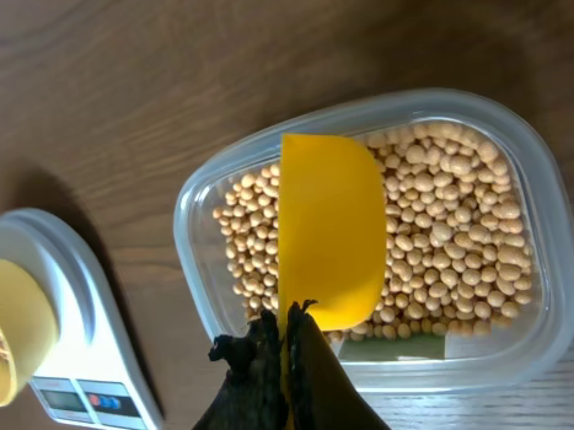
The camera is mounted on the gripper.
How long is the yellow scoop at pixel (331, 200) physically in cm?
5.9 cm

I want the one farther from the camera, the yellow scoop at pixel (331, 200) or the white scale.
the white scale

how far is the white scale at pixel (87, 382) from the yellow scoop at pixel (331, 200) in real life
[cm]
34.3 cm

